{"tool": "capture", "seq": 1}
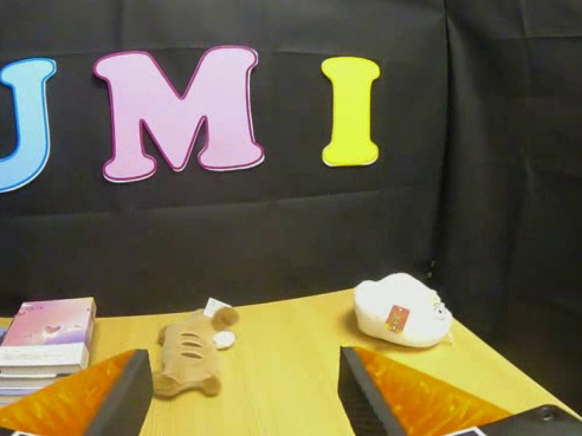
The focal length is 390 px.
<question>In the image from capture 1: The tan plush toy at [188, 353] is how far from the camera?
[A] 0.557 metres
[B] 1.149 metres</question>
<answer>[A] 0.557 metres</answer>
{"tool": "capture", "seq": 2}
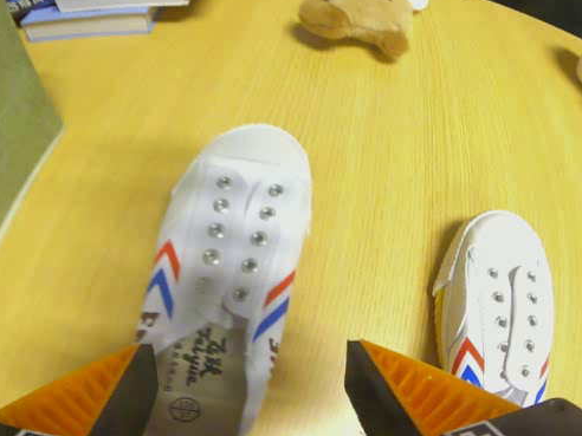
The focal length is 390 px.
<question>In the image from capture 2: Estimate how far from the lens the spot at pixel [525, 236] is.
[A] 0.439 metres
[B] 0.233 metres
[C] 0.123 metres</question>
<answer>[B] 0.233 metres</answer>
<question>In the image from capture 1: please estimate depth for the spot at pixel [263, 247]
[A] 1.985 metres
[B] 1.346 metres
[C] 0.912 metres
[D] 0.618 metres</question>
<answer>[C] 0.912 metres</answer>
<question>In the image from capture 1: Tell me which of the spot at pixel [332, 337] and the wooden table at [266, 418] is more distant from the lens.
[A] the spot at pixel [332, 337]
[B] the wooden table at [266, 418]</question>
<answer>[A] the spot at pixel [332, 337]</answer>
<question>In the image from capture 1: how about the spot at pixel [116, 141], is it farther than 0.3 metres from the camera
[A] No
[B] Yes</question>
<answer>[B] Yes</answer>
